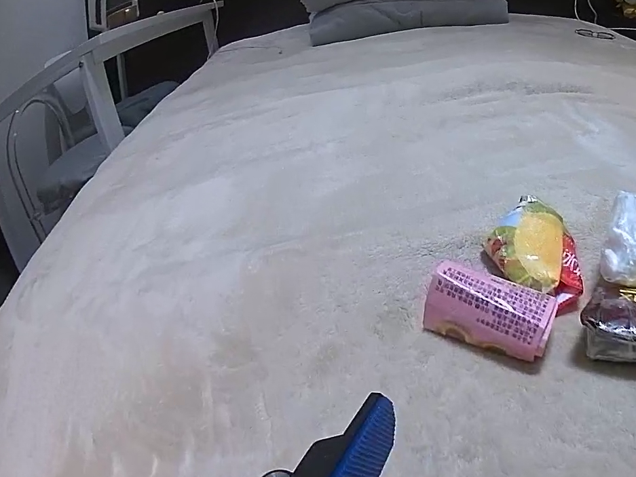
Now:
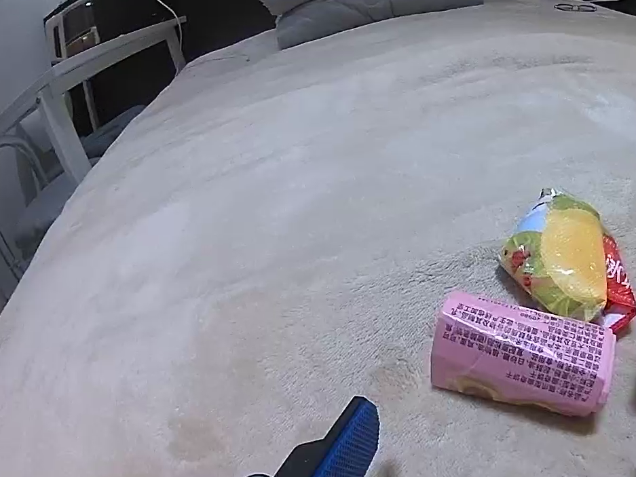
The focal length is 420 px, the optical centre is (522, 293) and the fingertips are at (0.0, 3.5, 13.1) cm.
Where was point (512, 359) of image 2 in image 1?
[481, 308]
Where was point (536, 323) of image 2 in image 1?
[501, 286]
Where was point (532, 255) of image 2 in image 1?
[507, 243]
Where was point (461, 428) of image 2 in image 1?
[440, 359]
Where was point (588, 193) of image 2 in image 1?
[560, 204]
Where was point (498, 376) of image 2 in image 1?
[470, 320]
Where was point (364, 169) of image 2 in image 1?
[387, 168]
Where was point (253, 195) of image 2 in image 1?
[292, 178]
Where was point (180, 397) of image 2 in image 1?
[228, 321]
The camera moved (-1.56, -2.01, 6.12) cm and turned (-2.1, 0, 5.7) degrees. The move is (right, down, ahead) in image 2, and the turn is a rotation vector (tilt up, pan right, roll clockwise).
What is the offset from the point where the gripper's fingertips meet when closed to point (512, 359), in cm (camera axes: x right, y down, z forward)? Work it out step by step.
In image 1: (481, 308)
Lens distortion: small
Corrected for the turn = (481, 308) rotated by (2.1, 0, -5.7) degrees = (482, 297)
Shift in y = 297 - 359 = -62 px
Pixels from centre = 297 - 293 = 4 px
Depth = (focal length × move down - pixels from centre × move ahead) / shift = (420 × (-2.01) - 4 × 6.12) / (-62) = (-844.2 - 24.48) / (-62) = -868.68 / (-62) = 14.0 cm
Right of the camera = (x - centre x) × depth / focal length = (512 - 522) × 14.0 / 420 = -0.3 cm
Down from the camera = (y - centre y) × depth / focal length = (359 - 293) × 14.0 / 420 = 2.2 cm
Offset = (right, down, depth) - fingertips = (-0.3, 2.2, 14.0) - (0.0, 3.5, 13.1) = (-0.3, -1.3, 0.9) cm
Is that point where the fingertips would close? maybe
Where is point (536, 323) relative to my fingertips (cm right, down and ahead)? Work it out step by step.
In image 1: (501, 286)
Lens distortion: small
Corrected for the turn = (501, 286) rotated by (2.1, 0, -5.7) degrees = (500, 273)
Shift in y = 273 - 323 = -50 px
Pixels from centre = 273 - 293 = -20 px
Depth = (focal length × move down - pixels from centre × move ahead) / shift = (420 × (-2.01) - (-20) × 6.12) / (-50) = (-844.2 - (-122.4)) / (-50) = -721.8 / (-50) = 14.4 cm
Right of the camera = (x - centre x) × depth / focal length = (536 - 522) × 14.4 / 420 = 0.5 cm
Down from the camera = (y - centre y) × depth / focal length = (323 - 293) × 14.4 / 420 = 1.0 cm
Offset = (right, down, depth) - fingertips = (0.5, 1.0, 14.4) - (0.0, 3.5, 13.1) = (0.5, -2.5, 1.3) cm
Is that point where the fingertips would close? no
